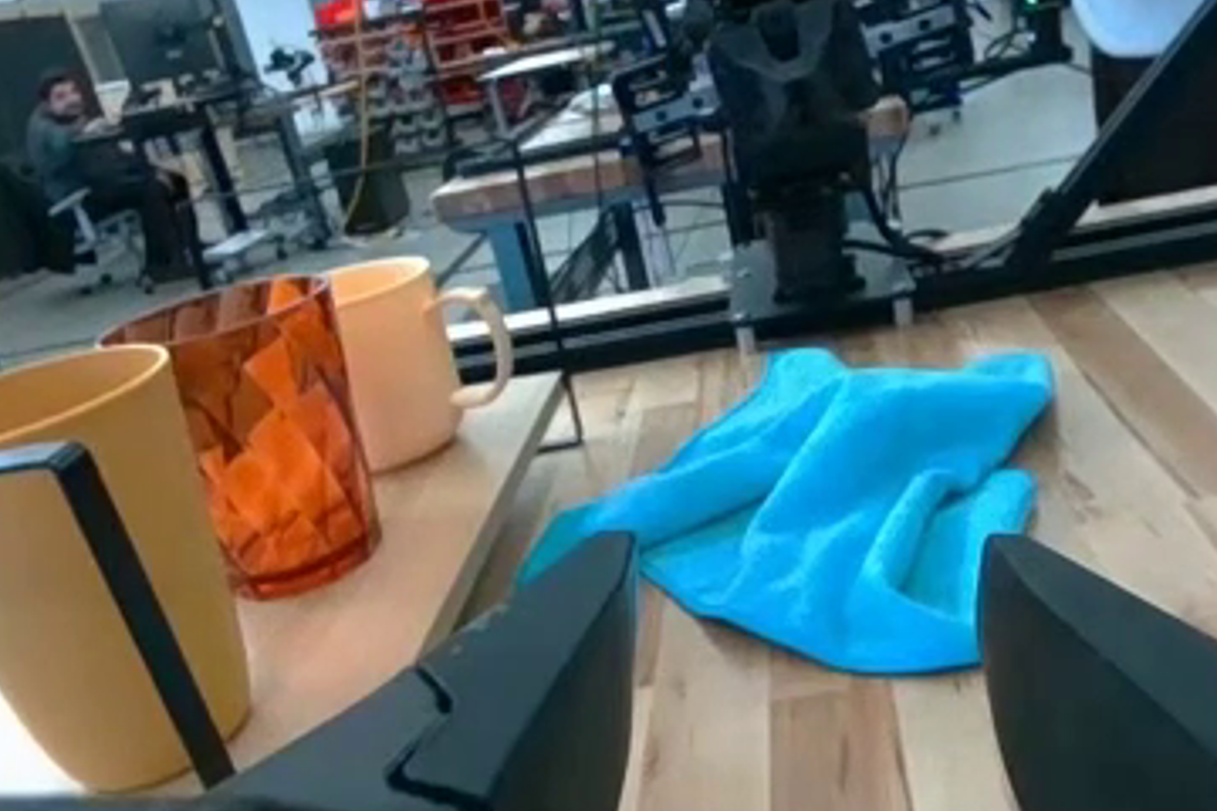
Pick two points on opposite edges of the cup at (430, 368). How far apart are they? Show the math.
Physical size: about 9.5 cm
Edge pixels: (410, 258), (444, 444)
Size in pixels = sqrt((444 - 410)^2 + (444 - 258)^2) = 189 px
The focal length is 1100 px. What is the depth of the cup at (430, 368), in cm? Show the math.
Depth = focal length * physical size / size in pixels = 1100 * 9.5 / 189 = 55.3 cm
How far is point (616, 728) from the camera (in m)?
0.096
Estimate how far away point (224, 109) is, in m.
4.594
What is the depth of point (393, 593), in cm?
42.8
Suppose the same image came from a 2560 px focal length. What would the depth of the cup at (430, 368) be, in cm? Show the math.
Depth = focal length * physical size / size in pixels = 2560 * 9.5 / 189 = 128.7 cm
